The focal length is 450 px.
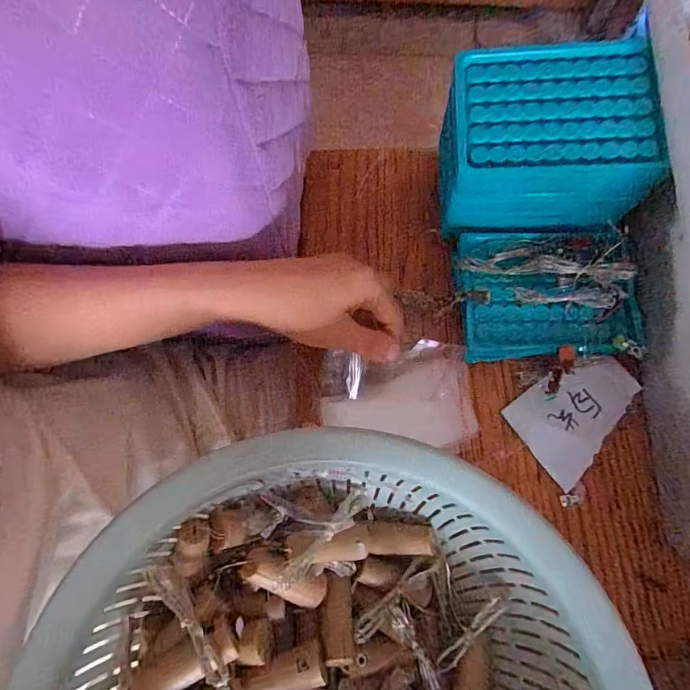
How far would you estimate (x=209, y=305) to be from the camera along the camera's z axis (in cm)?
26.6

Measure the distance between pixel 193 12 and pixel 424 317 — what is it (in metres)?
0.239

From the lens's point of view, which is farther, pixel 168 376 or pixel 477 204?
pixel 168 376

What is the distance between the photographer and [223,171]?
23.2cm

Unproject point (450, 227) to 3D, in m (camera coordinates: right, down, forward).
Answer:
(0.082, -0.092, 0.353)

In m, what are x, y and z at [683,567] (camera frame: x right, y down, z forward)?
(0.232, 0.152, 0.308)

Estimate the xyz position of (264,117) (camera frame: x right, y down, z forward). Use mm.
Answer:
(-44, -126, 249)

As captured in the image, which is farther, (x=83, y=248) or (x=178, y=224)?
(x=83, y=248)

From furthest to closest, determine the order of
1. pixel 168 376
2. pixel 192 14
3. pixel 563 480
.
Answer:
1. pixel 168 376
2. pixel 563 480
3. pixel 192 14

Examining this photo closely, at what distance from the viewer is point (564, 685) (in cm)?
23.4

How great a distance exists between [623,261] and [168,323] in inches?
12.04

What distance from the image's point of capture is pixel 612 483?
345 millimetres

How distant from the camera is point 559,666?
0.782ft

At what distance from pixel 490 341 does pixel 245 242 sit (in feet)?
0.632

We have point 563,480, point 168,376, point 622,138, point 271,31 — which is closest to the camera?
point 271,31

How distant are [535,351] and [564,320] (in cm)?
3.1

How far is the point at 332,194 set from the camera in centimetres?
38.5

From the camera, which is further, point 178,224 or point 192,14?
point 178,224

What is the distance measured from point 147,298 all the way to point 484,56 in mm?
271

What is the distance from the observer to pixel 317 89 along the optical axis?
111.6cm

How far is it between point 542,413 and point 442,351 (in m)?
0.087

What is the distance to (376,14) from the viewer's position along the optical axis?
3.337ft

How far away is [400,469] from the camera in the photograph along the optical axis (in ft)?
0.759
